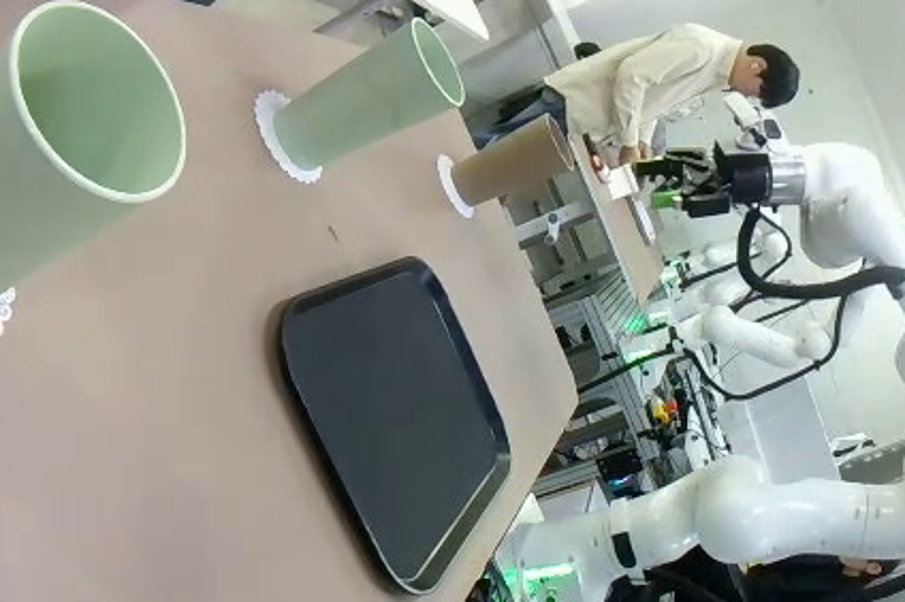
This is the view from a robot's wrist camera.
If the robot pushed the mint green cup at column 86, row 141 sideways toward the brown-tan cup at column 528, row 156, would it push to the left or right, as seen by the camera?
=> right
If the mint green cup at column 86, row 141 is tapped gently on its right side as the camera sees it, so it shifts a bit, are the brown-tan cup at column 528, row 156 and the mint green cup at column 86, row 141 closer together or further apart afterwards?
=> further apart
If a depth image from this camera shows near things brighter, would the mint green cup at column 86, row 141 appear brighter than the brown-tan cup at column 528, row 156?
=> yes
